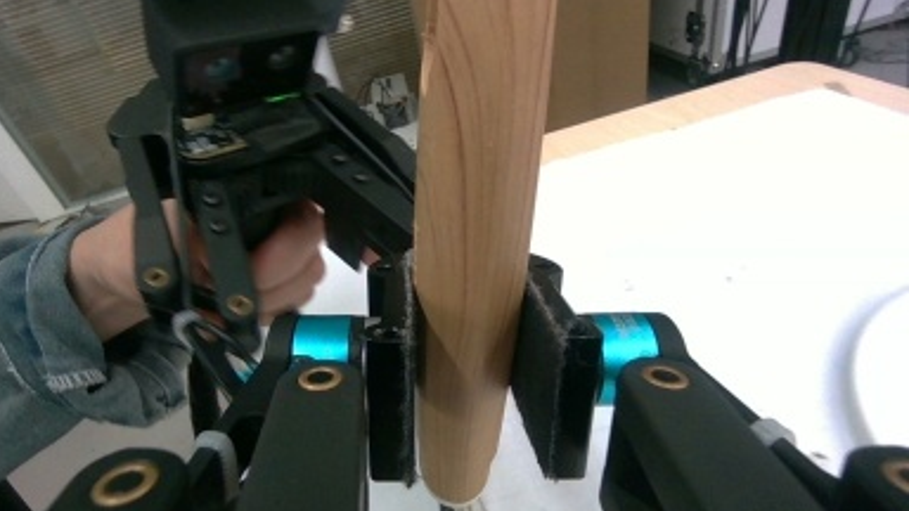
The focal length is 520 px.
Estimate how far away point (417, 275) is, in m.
0.090
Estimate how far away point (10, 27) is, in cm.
216.5
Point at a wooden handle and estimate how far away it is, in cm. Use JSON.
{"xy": [488, 29], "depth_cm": 6.7}
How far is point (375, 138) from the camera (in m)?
0.174
